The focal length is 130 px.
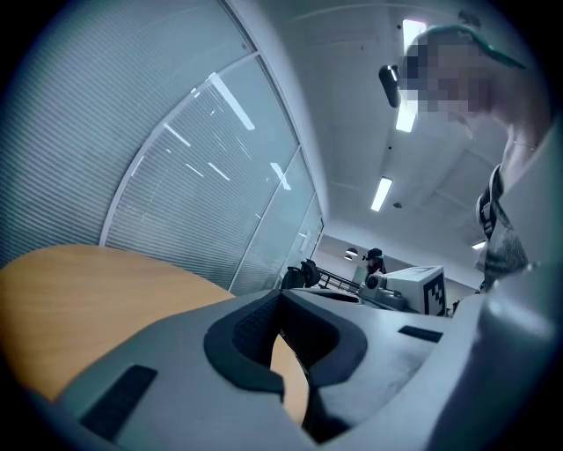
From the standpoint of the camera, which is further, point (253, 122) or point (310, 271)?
point (253, 122)

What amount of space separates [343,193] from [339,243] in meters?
1.775

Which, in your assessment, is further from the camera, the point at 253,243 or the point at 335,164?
the point at 335,164

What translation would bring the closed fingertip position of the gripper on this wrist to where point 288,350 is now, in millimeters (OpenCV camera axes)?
(27, 456, 320)

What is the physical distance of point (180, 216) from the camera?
699 mm

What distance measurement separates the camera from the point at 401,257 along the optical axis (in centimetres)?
336.9

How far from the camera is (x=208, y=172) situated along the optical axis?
0.763m

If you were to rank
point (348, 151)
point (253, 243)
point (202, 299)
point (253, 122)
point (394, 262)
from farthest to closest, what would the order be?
point (394, 262), point (348, 151), point (253, 243), point (253, 122), point (202, 299)

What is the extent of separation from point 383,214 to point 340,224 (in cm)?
139.7

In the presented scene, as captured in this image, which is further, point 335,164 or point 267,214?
point 335,164

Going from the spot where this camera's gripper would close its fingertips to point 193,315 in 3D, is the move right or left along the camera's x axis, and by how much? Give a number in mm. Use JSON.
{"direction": "left", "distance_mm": 58}

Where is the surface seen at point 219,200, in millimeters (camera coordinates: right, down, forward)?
(-442, -189, 903)

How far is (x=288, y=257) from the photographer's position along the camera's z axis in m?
2.368

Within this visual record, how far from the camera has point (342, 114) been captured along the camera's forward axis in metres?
1.739

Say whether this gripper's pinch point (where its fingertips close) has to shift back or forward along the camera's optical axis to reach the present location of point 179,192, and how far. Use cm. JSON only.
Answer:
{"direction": "forward", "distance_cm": 54.3}

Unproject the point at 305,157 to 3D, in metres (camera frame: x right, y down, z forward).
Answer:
(0.347, -0.959, 1.700)

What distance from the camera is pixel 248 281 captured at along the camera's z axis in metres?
1.504

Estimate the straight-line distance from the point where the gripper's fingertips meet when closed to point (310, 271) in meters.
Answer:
0.750

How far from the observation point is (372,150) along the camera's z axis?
2.053m

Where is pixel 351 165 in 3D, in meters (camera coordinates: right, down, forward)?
(1.602, -1.390, 2.647)

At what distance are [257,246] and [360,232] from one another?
3.771 meters

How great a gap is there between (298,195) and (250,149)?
3.597 feet

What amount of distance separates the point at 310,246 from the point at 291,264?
0.997 meters

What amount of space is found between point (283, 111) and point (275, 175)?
680 mm

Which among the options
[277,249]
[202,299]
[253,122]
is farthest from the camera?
[277,249]

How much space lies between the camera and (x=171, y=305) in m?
0.372

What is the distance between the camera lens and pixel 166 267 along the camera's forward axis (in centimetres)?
59.8
